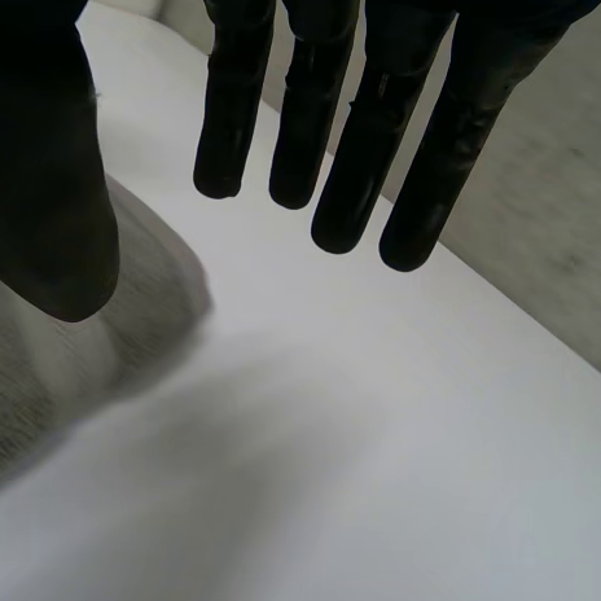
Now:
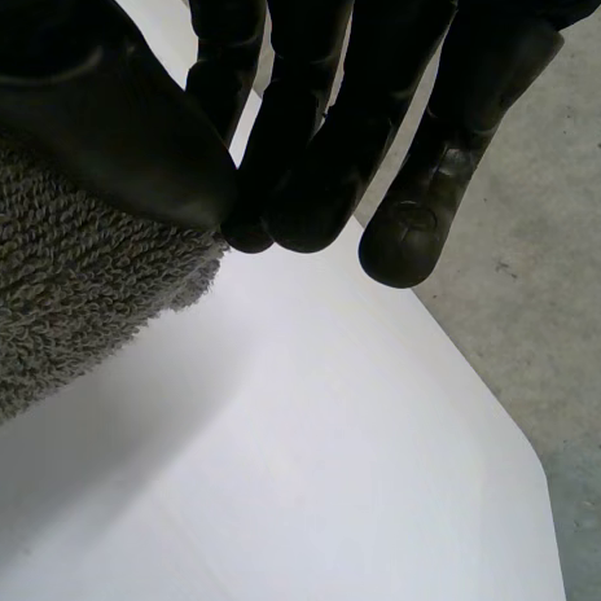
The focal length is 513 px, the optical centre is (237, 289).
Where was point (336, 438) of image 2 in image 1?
out of view
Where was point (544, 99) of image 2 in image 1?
out of view
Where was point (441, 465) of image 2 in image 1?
out of view
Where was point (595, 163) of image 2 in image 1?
out of view
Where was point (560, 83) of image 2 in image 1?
out of view
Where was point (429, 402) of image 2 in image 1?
out of view
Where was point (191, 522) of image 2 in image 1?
out of view
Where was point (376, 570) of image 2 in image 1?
out of view
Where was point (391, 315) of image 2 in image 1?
out of view
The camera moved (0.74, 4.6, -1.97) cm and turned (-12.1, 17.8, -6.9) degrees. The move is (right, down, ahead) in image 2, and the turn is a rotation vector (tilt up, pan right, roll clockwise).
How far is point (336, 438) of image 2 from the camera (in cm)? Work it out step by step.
Same point in image 1: out of view, so can't triangulate
Depth ≈ 32.7 cm
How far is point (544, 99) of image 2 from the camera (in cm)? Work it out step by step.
Same point in image 1: out of view, so can't triangulate
Depth ≈ 56.9 cm
